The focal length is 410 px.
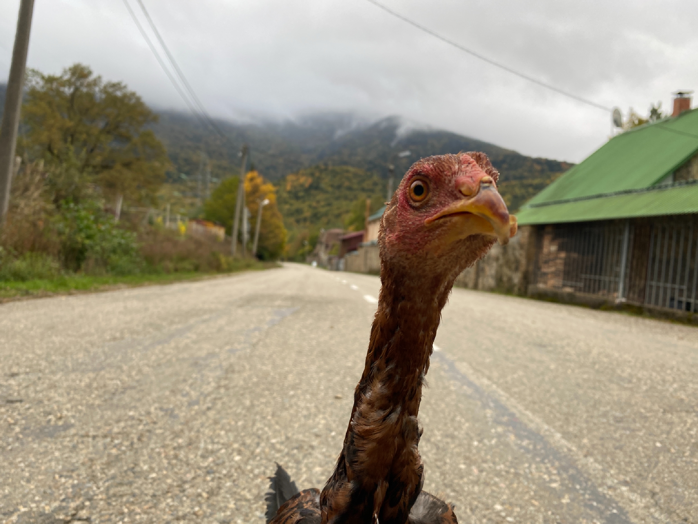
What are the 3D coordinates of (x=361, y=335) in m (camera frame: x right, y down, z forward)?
(0.18, 1.03, 5.67)

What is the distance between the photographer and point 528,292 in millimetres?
15812

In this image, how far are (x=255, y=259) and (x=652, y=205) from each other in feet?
118

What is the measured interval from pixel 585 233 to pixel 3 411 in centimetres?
1537

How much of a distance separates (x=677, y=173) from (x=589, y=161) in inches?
228

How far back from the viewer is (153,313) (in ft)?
20.9

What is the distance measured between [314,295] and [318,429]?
8.68 m

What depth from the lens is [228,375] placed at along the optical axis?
3451mm

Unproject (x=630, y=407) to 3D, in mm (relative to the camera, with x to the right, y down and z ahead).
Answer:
(2172, 1120, 3131)

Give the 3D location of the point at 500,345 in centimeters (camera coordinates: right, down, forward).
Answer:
(200, 110, 535)

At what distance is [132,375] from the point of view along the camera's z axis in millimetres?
3291

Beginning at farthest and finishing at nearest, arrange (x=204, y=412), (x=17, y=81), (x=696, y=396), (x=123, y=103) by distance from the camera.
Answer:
1. (x=123, y=103)
2. (x=17, y=81)
3. (x=696, y=396)
4. (x=204, y=412)

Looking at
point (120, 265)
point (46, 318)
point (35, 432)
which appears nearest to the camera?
point (35, 432)

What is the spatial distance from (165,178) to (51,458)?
91.1 ft

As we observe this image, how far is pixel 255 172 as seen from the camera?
166ft

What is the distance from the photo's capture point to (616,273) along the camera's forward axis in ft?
40.5

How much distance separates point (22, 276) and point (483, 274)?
1726cm

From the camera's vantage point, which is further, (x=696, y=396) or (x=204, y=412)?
(x=696, y=396)

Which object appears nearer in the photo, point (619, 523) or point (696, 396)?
point (619, 523)

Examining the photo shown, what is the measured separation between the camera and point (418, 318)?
3.05 ft

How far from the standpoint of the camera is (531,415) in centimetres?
289

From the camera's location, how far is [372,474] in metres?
0.94

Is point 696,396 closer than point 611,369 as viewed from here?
Yes
